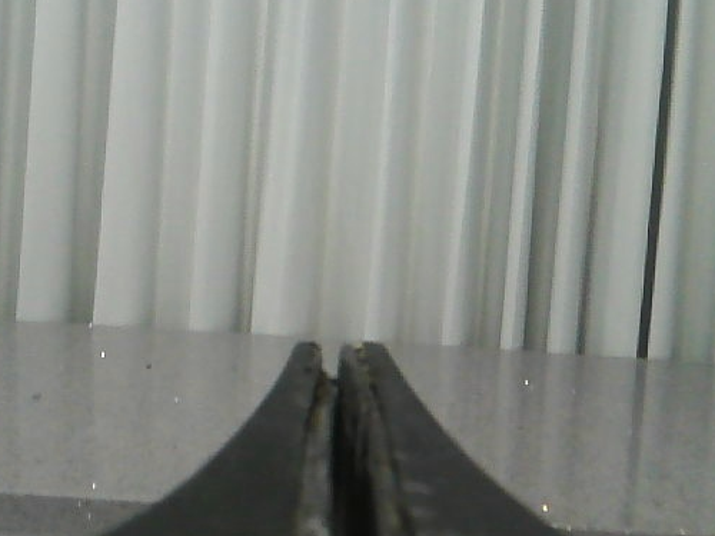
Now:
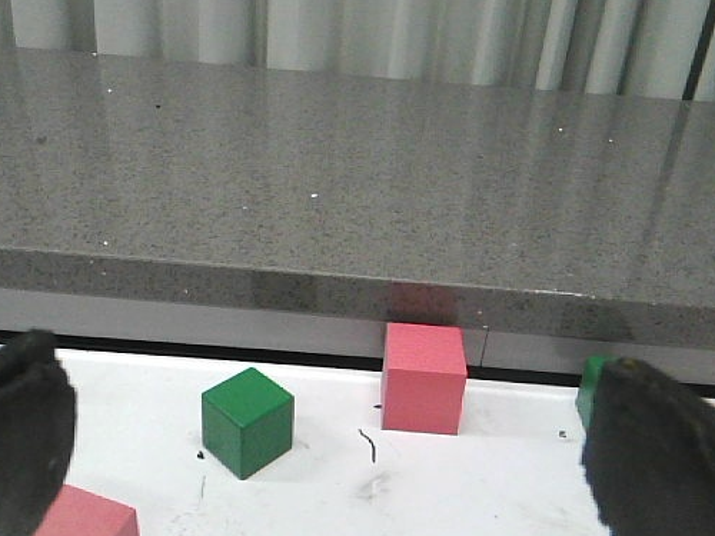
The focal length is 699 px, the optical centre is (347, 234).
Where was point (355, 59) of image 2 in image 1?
[333, 325]
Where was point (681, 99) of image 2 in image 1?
[636, 357]
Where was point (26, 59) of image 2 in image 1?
[26, 330]
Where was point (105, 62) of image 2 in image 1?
[99, 331]
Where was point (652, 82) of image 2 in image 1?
[607, 342]
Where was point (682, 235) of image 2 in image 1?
[650, 471]
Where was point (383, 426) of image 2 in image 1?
out of view
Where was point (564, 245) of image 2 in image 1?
[538, 481]
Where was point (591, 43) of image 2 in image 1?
[546, 308]
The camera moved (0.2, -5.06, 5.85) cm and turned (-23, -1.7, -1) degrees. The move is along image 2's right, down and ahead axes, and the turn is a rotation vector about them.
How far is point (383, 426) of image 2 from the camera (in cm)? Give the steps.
Same point in image 1: out of view, so can't triangulate
Depth by eye ≈ 54.2 cm
